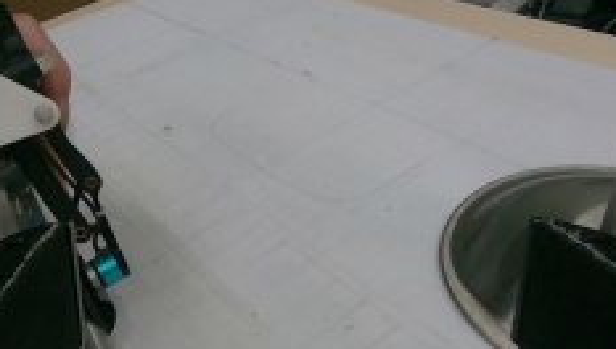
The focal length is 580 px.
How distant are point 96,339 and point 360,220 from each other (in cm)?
14.7

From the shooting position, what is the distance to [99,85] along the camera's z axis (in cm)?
48.3

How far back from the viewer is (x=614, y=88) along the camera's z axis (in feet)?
1.294

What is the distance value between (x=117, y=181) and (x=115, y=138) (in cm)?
5.6

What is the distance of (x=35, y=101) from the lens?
0.634 feet

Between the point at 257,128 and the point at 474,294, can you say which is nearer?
the point at 474,294

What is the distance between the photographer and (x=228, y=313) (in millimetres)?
262

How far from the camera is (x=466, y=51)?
1.508ft

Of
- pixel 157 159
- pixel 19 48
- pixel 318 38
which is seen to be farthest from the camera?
pixel 318 38

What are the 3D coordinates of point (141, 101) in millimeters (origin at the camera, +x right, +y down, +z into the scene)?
(-132, -57, 450)

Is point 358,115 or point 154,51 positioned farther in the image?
point 154,51

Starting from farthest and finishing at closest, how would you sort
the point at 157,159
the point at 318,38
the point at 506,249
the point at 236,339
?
the point at 318,38, the point at 157,159, the point at 506,249, the point at 236,339

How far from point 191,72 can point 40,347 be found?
0.423 m

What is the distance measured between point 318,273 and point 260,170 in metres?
0.099

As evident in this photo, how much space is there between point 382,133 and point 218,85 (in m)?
0.150

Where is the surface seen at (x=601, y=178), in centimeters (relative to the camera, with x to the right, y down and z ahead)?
(14.9, 0.3, 31.6)

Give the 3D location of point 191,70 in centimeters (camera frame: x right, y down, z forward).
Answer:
(-9.9, -8.8, 48.8)

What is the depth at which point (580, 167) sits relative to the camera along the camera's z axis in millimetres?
325

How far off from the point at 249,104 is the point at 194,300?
0.629 ft

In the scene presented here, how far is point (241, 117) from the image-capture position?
16.23 inches

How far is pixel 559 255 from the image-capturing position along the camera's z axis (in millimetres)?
91

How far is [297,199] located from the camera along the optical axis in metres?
0.328

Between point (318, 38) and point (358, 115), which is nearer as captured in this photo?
point (358, 115)
